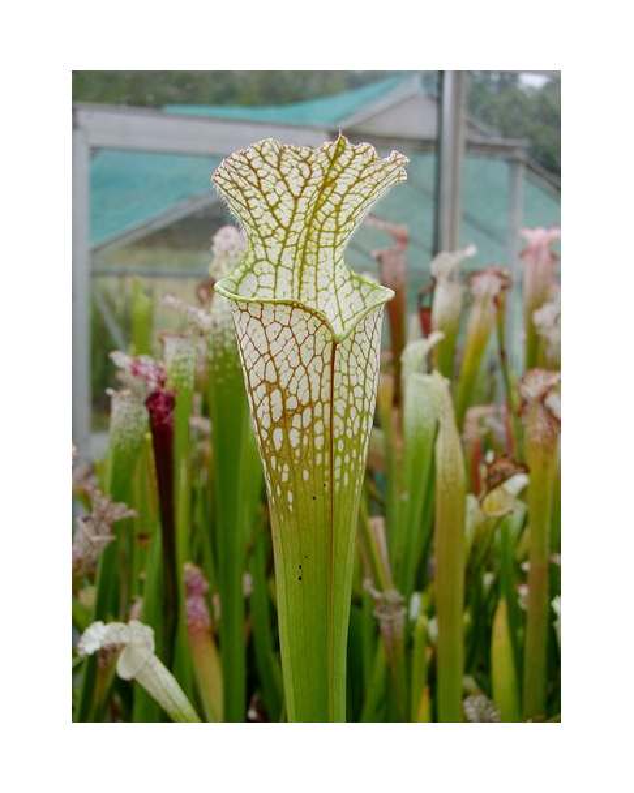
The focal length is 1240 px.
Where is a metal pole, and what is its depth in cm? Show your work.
Location: (82, 295)
Edge pixels: (77, 128), (82, 462)
Span in pixels = √((82 − 77)² + (462 − 128)²) = 334 px
True span ≈ 90.0 cm
Distance = focal length × true span / span in pixels = 1240 × 90.0 / 334 = 334.1 cm
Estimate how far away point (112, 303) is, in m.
3.403
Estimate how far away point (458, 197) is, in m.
3.655
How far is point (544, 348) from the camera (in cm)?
252.6
